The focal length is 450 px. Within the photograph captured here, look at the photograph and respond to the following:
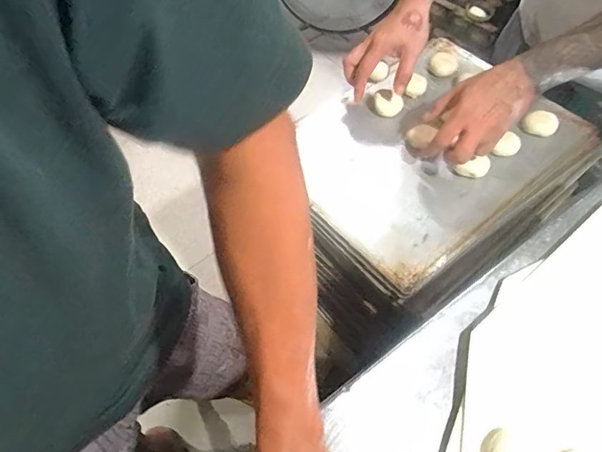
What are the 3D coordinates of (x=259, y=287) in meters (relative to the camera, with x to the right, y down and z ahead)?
(-0.029, 0.043, 0.317)

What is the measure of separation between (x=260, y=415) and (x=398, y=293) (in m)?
0.285

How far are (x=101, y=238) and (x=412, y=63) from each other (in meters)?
0.576

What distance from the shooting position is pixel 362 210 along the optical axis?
63.7 cm

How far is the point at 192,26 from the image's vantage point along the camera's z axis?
19.4 centimetres

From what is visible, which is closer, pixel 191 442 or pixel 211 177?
pixel 211 177

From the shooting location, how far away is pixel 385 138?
737 millimetres

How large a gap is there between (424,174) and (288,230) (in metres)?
0.423

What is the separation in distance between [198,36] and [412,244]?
0.463m

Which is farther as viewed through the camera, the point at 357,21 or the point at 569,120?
the point at 357,21

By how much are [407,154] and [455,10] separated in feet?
3.829

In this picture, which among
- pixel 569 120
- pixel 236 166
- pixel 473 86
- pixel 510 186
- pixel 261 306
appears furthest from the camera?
pixel 569 120

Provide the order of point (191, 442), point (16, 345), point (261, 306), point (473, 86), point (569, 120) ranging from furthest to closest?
point (191, 442) > point (569, 120) > point (473, 86) > point (261, 306) > point (16, 345)

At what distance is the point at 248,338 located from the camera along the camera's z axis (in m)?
0.332

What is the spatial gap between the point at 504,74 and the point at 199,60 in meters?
0.490

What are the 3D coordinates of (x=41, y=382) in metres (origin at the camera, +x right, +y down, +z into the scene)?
(-0.156, 0.094, 0.271)

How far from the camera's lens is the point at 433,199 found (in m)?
0.650

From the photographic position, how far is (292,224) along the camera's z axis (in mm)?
314

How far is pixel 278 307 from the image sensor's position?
0.321 meters

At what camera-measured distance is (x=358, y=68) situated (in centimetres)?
70.1

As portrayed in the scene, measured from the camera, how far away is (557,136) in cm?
71.3

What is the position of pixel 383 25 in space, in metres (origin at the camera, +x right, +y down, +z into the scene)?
(0.120, -0.292, 0.655)

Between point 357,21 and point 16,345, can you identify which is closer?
point 16,345
